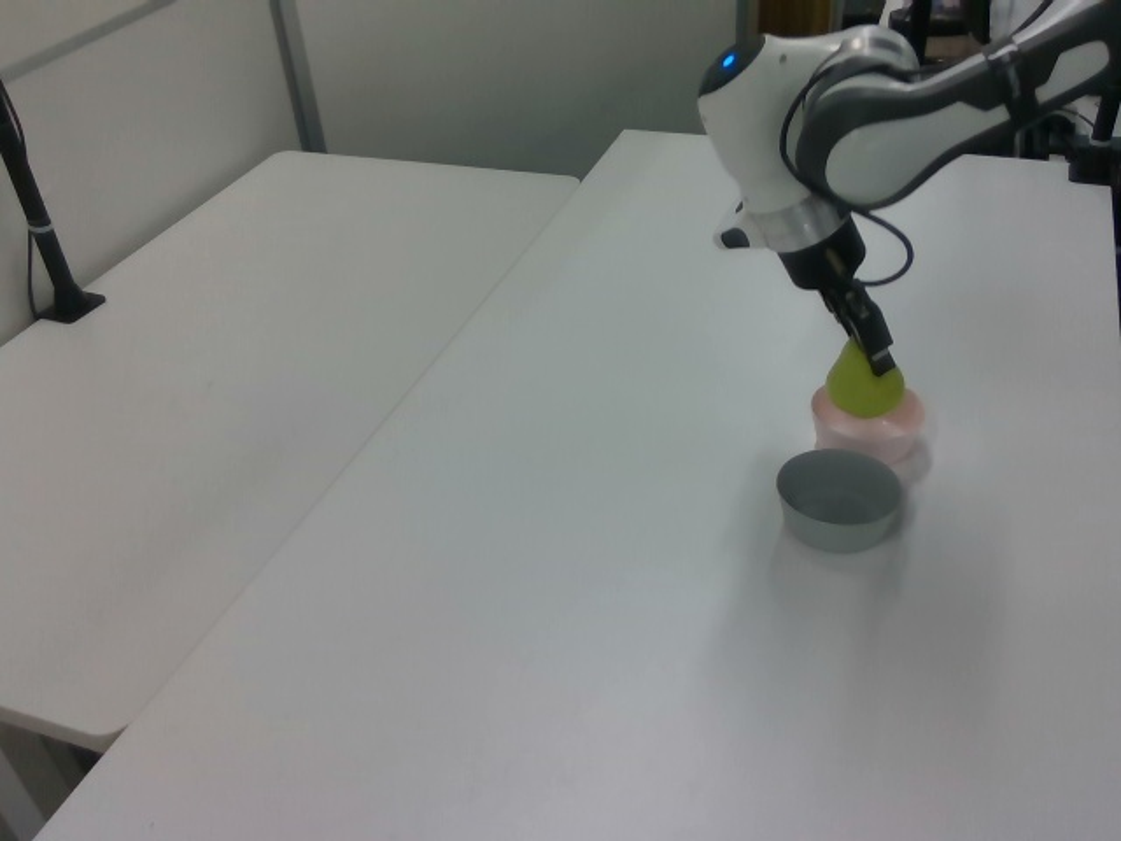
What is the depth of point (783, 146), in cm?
90.3
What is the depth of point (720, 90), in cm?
88.3
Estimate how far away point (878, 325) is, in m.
0.989
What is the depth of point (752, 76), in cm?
87.2
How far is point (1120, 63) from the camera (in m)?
0.759
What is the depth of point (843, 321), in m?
1.028
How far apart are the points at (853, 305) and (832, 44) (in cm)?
24.1
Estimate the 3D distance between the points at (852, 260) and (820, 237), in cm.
4.9
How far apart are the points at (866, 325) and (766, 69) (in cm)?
25.5
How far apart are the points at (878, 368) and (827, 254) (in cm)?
14.4
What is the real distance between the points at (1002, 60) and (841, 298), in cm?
28.3
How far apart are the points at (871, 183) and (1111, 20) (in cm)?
18.9
